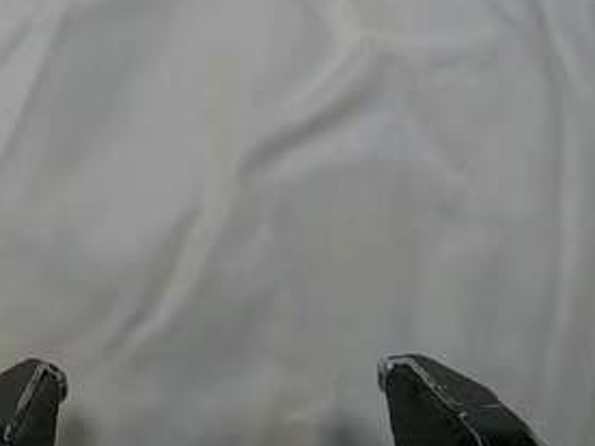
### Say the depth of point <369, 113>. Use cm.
About 17 cm.

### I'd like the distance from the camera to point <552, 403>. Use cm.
About 18 cm.

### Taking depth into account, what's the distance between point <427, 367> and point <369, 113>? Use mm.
About 68 mm.

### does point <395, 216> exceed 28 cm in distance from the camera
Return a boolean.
False

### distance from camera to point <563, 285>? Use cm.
About 18 cm.

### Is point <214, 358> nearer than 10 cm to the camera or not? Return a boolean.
False

